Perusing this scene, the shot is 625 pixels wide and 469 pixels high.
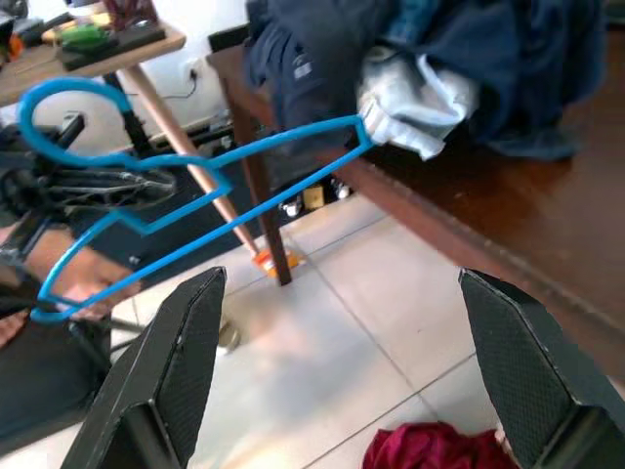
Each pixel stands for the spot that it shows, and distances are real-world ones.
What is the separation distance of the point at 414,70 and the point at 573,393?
0.987 feet

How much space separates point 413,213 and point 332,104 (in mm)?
125

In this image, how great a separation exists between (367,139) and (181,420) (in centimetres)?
30.6

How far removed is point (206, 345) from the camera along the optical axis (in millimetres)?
90

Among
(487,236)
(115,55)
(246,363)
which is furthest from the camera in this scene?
(246,363)

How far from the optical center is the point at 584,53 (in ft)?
1.13

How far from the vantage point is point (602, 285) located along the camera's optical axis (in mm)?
262

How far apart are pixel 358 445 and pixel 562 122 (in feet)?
2.55

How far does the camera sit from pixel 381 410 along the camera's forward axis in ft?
3.04

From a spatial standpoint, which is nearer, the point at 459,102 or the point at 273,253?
the point at 459,102

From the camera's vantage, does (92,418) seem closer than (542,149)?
Yes

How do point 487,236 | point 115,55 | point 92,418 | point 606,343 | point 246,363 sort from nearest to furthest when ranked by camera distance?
1. point 92,418
2. point 606,343
3. point 487,236
4. point 115,55
5. point 246,363

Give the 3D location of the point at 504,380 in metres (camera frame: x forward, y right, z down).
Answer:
(0.086, 0.043, 0.033)

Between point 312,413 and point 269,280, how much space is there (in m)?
0.47

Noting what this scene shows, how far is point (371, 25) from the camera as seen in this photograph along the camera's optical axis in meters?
0.31

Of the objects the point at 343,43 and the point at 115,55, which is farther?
the point at 115,55

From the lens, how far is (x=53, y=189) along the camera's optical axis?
0.815 ft

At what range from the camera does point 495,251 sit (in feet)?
0.98

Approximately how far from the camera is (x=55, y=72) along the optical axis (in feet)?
2.57

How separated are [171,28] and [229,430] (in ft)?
3.10

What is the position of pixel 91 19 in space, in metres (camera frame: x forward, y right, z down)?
(0.861, -0.491, -0.474)

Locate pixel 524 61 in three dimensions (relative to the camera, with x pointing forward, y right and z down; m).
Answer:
(0.314, 0.174, -0.139)

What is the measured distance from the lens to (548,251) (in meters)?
0.29
